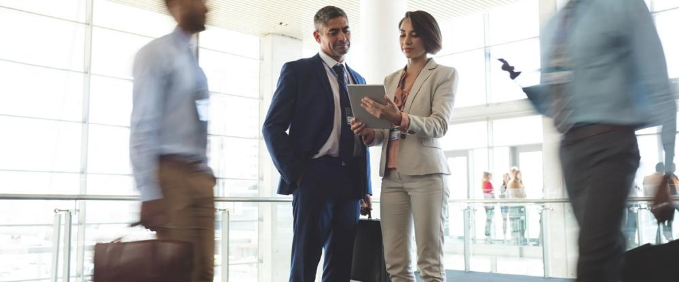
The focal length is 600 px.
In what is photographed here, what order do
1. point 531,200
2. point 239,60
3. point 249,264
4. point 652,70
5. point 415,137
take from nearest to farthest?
point 652,70, point 415,137, point 249,264, point 531,200, point 239,60

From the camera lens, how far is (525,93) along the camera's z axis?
7.06 ft

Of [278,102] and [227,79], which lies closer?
[278,102]

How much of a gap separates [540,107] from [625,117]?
0.39 m

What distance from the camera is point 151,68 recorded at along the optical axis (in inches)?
76.5

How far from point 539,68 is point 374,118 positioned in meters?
0.94

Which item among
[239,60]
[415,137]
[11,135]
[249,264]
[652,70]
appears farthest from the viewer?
[239,60]

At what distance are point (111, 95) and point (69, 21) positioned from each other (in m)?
1.78

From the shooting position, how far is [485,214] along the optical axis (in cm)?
764

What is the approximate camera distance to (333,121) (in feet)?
10.2

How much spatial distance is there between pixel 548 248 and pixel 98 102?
32.8 ft

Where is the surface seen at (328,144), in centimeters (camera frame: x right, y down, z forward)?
(-6, 2, 305)

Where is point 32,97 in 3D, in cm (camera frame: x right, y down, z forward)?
(-620, -87, 1212)

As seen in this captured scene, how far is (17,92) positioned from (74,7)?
213 centimetres

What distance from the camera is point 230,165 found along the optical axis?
15.6 metres

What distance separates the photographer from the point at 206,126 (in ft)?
6.73

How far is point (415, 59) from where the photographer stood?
3.11 metres

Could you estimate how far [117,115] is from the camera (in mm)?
13297

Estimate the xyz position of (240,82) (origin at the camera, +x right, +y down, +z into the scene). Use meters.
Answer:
(-2.60, -1.54, 15.78)

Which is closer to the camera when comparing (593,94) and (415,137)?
(593,94)

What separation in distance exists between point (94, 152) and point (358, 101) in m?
11.5

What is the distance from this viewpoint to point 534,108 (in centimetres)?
217

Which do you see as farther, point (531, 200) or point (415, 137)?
point (531, 200)
